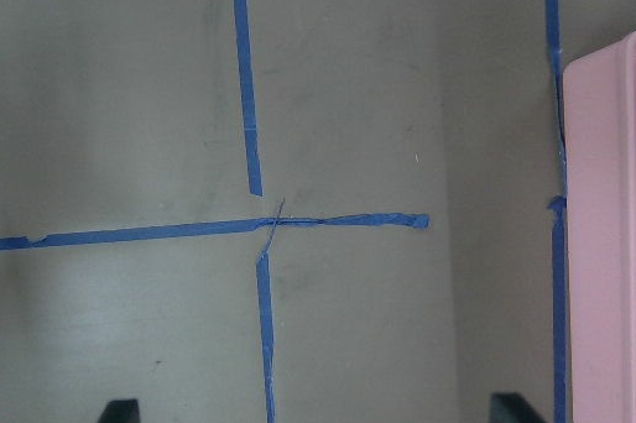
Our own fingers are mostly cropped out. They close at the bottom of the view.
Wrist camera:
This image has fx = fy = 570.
### Is the pink bin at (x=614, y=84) beyond where the jaws end up after a 40 centimeters advance along their pointing direction?
No.

### Must the end effector translate rightward to align with the pink bin?
Yes.

### How far do you have to raise or lower the gripper, in its own frame, to point straight at the pink bin? Use a full sentence.
Relative to where the jaws point in the wrist view, the pink bin is 11.4 centimeters up.

